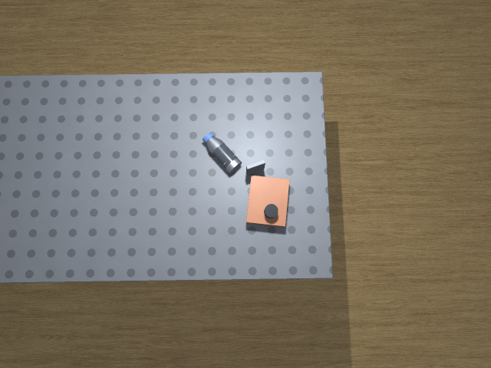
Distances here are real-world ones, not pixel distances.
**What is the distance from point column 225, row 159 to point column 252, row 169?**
7.4 cm

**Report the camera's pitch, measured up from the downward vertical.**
10 deg

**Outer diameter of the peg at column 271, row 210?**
3.3 cm

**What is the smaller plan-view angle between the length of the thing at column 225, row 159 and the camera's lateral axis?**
48 deg

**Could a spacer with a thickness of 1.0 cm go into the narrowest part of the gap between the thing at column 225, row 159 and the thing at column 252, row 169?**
yes

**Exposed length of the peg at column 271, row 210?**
2.7 cm

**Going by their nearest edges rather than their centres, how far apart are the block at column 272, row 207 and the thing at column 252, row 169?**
0.9 cm

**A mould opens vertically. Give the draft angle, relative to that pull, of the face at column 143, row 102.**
90 deg

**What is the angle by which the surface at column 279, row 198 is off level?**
0 deg

